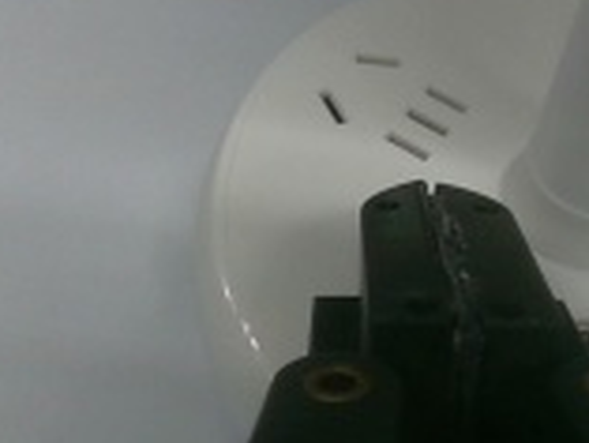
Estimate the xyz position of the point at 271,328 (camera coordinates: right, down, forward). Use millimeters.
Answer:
(-3, 15, 116)

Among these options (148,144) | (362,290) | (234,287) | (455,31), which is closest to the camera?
(362,290)

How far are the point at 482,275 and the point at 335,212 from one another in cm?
4.5

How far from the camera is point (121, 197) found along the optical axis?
0.163m

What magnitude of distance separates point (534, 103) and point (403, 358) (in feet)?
0.255

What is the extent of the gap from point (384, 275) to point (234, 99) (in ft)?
0.330

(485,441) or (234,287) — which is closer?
(485,441)

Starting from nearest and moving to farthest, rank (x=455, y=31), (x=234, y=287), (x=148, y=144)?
(x=234, y=287) < (x=455, y=31) < (x=148, y=144)

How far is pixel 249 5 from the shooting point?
195 millimetres

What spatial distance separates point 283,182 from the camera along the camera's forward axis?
0.130 meters

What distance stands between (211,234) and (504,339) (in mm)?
61

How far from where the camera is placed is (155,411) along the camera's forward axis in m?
0.139

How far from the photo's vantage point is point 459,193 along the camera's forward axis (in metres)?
0.110

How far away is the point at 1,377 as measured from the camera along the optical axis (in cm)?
14.2

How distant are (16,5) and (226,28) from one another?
0.049 meters

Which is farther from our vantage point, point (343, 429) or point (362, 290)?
point (362, 290)

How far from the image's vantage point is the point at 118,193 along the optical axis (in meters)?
0.163

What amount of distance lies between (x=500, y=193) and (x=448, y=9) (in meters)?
0.043

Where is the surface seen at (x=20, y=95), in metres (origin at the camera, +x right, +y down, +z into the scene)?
(-0.058, -0.027, 0.177)

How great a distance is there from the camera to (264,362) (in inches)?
4.27

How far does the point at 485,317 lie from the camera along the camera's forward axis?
77mm

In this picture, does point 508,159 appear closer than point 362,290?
No

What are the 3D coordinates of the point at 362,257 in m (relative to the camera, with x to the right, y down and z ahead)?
(0.008, 0.004, 0.091)
